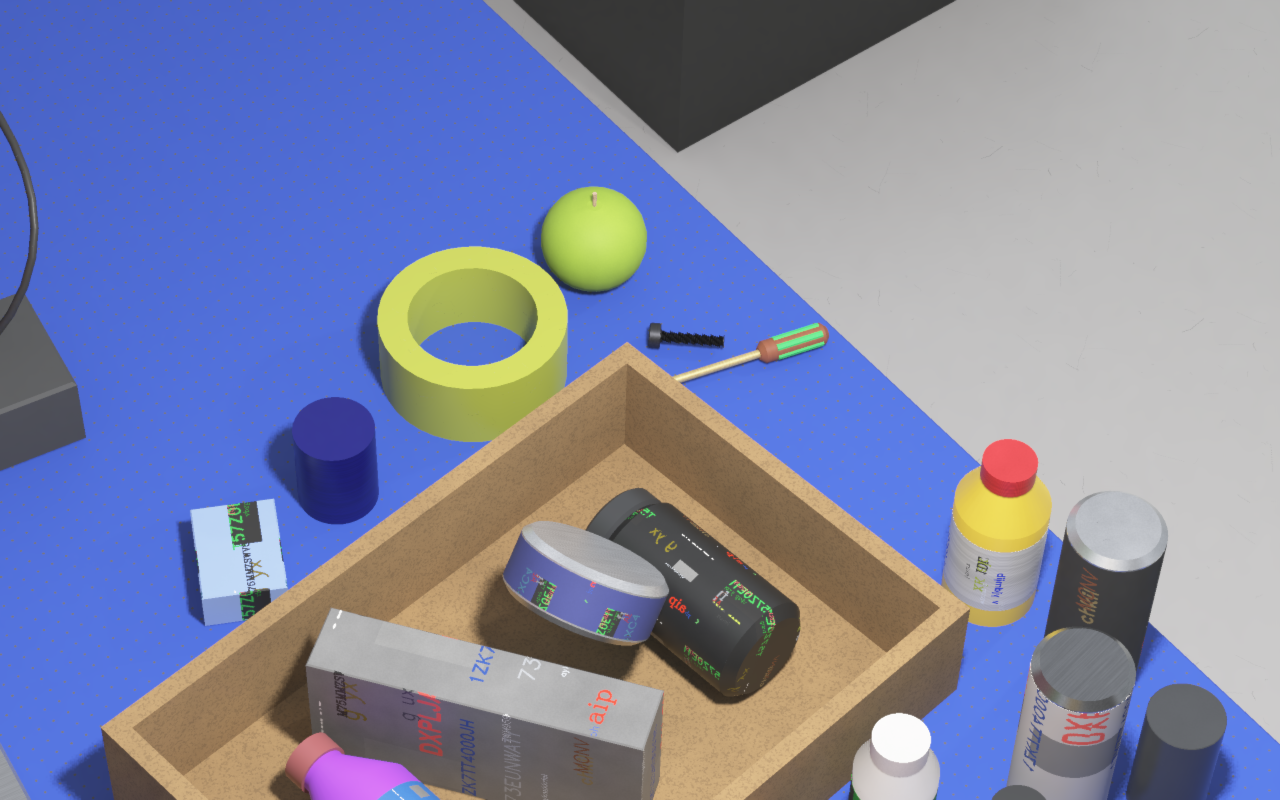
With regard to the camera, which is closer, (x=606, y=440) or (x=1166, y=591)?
(x=606, y=440)

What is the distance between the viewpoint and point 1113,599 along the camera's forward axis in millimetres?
1704

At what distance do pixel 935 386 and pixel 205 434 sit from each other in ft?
3.973

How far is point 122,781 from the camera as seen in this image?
1.698 m

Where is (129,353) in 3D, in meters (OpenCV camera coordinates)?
(-0.303, -0.028, 1.936)

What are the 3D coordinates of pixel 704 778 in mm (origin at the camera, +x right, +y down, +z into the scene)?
(35, 203, 1749)

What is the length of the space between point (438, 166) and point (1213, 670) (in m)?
1.042

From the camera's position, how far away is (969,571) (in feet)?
5.876

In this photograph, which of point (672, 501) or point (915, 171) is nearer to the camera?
point (672, 501)

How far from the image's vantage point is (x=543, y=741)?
167.8cm

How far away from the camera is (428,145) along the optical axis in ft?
6.734

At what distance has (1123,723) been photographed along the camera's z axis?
165.8 cm

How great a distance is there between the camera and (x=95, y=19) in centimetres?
211.9

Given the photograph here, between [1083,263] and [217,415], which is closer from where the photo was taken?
[217,415]

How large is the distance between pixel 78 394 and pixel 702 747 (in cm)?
41.5

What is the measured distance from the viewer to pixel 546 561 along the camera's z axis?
1.700 m

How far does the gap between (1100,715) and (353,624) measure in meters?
0.389
